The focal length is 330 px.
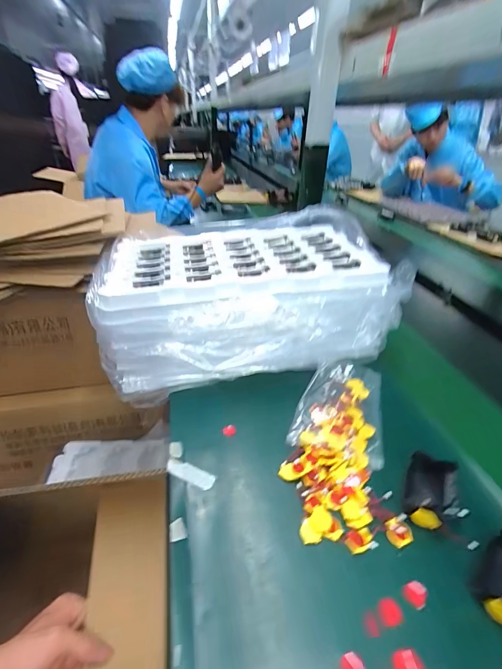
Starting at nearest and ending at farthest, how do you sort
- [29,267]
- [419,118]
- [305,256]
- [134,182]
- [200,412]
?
[200,412] → [305,256] → [29,267] → [134,182] → [419,118]

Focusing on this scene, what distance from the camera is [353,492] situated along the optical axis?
0.37 meters

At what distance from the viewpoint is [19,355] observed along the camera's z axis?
0.75m

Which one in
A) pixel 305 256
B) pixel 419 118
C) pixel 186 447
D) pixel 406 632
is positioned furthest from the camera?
pixel 419 118

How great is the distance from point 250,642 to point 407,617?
136mm

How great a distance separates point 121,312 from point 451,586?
466mm

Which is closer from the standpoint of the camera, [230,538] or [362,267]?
[230,538]

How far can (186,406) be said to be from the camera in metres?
0.49

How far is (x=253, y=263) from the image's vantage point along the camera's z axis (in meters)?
0.55

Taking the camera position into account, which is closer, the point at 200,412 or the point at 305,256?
the point at 200,412

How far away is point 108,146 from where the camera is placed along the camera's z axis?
1175 mm

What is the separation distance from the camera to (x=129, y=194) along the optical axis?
125.9 centimetres

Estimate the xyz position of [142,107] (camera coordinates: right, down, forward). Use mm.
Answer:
(-456, -958, 1396)

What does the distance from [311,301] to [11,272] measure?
0.55 metres

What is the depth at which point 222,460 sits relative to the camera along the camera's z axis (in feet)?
1.35

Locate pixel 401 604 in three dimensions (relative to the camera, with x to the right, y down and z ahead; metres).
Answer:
(0.133, 0.238, 0.292)

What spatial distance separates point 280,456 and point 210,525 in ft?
0.37

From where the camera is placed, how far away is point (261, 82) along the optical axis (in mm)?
1139

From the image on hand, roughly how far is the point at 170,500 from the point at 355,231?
55.1 cm

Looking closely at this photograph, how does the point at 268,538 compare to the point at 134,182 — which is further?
the point at 134,182

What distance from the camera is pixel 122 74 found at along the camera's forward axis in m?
1.31

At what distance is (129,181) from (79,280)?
768 mm

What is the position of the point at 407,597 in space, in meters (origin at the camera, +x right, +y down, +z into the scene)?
(0.140, 0.235, 0.296)
